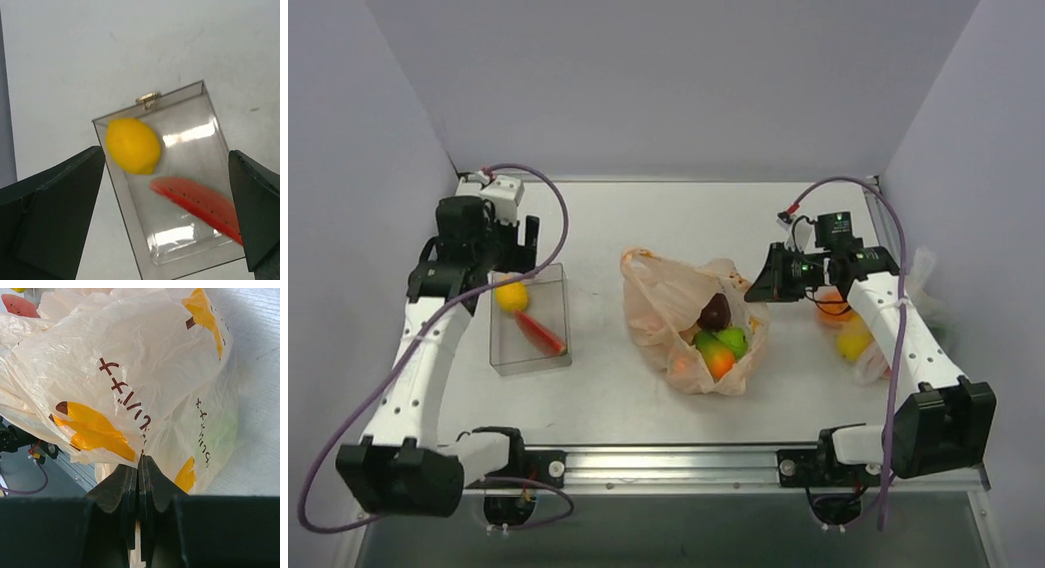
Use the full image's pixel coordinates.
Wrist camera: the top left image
Does the tray at (182, 243) sit on the left-hand side of the gripper in this picture?
A: No B: Yes
Answer:
A
In the approach direction, what's the distance between the fingertips and the tray at (182, 243)? Use centimeters.
Answer:
2.4 cm
